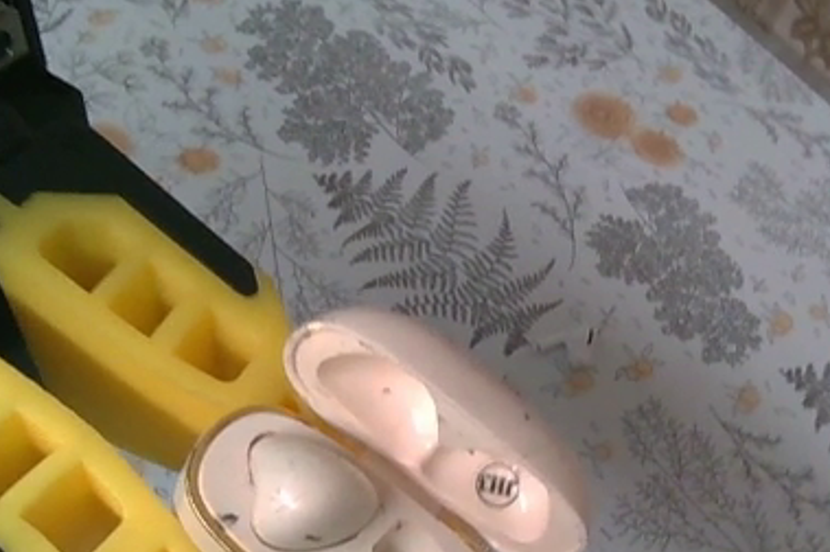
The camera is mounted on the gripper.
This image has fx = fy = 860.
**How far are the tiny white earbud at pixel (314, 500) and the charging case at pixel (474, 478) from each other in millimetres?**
The distance is about 28 millimetres.

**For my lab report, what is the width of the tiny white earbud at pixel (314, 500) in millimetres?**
17 millimetres

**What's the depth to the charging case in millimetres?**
Around 136 millimetres.

